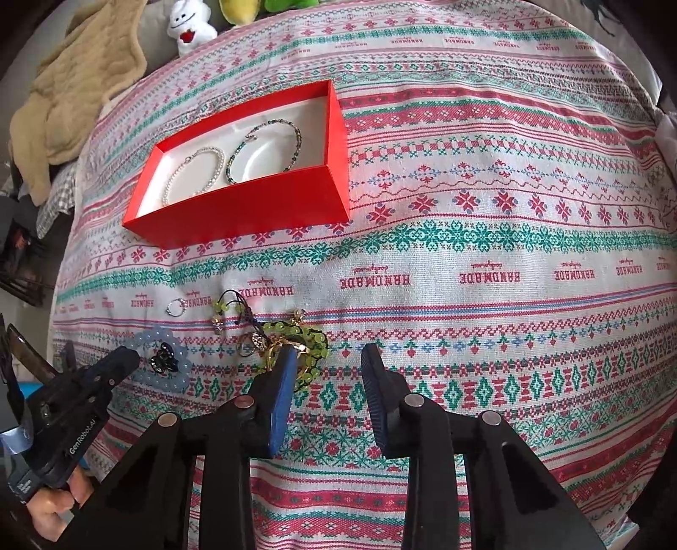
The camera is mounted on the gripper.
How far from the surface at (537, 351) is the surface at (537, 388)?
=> 0.9 inches.
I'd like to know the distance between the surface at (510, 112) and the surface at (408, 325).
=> 8.4 inches.
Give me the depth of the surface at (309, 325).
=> 6.3 inches.
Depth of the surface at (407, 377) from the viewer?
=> 5.2 inches.
